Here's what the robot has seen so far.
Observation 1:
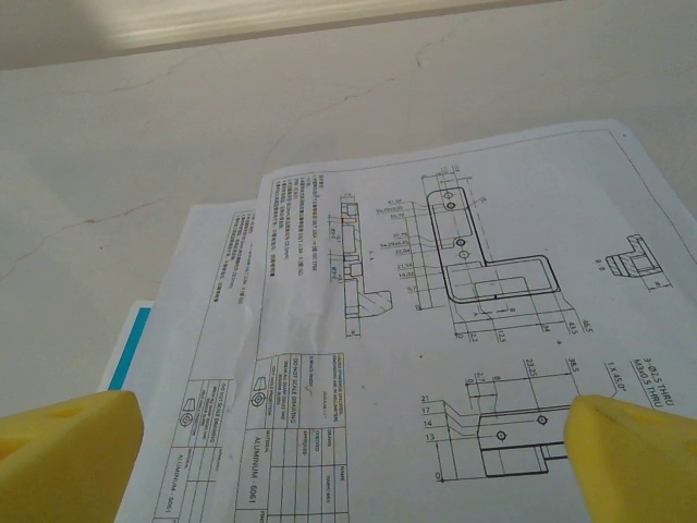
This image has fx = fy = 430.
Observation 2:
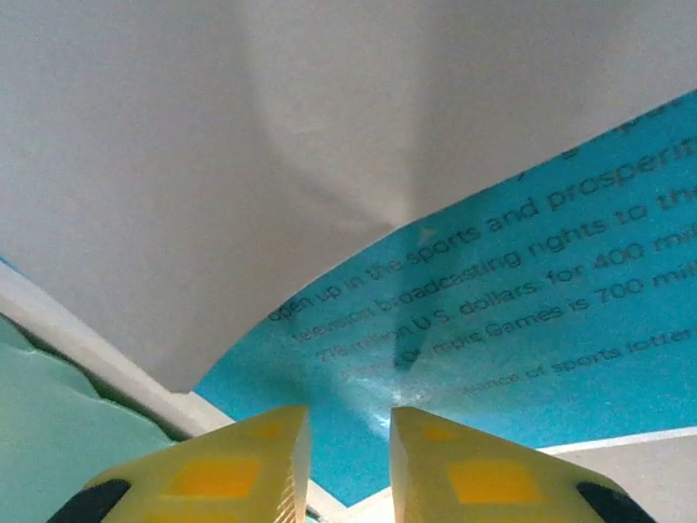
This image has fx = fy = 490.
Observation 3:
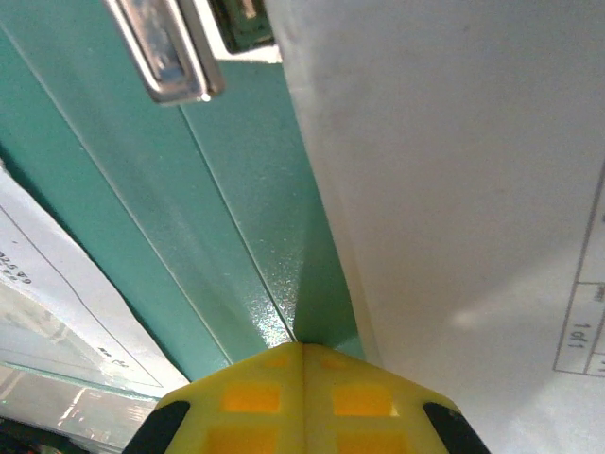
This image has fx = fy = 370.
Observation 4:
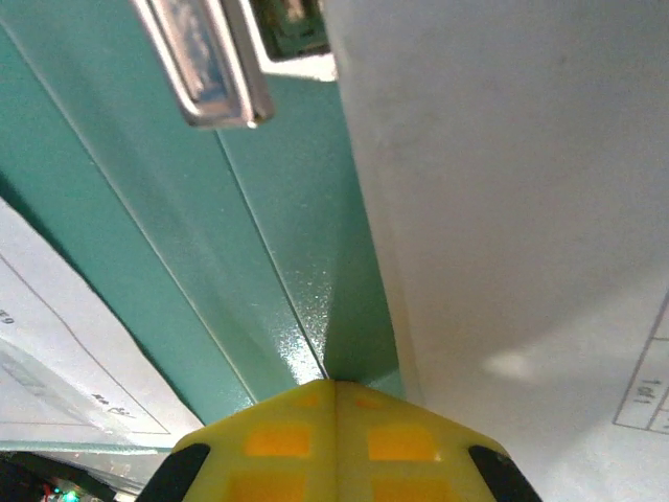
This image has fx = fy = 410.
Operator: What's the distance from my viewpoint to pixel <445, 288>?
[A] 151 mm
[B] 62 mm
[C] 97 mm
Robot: B
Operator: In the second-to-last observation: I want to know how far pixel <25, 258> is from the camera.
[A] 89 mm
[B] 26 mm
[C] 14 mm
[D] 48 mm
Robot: A
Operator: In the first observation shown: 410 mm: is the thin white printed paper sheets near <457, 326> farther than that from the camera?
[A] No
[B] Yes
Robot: A
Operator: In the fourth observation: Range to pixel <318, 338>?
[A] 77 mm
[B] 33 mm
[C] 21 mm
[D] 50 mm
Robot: A
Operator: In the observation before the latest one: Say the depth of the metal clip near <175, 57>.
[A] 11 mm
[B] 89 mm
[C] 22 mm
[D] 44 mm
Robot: D
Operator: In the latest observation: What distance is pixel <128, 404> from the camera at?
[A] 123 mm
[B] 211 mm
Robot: A
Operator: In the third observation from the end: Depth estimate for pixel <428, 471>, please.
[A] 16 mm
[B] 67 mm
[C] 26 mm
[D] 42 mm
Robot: B
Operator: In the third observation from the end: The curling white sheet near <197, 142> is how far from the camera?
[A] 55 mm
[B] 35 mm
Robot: A
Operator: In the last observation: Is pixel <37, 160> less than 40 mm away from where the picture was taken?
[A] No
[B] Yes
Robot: A
